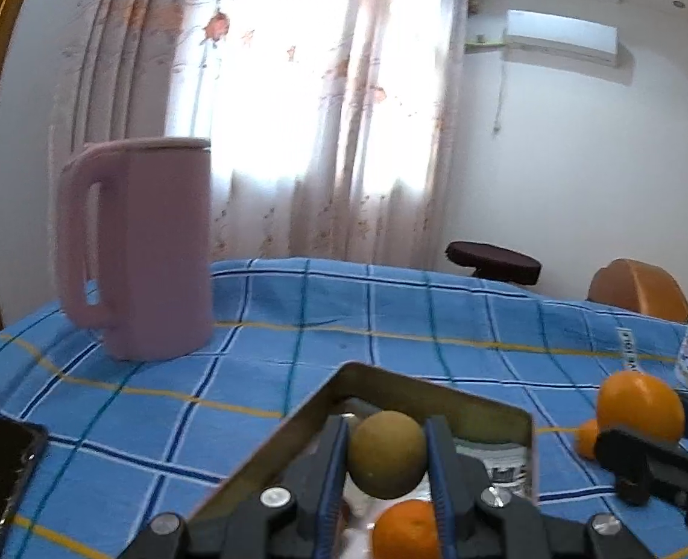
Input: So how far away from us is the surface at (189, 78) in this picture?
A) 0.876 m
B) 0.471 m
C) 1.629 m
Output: A
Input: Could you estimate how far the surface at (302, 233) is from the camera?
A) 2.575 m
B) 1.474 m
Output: B
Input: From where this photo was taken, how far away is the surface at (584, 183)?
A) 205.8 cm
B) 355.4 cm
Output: A
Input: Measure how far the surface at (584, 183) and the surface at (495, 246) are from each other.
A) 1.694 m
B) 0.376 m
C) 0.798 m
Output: C
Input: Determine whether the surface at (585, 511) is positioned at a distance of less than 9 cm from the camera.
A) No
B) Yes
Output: A
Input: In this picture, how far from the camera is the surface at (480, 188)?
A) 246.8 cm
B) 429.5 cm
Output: A
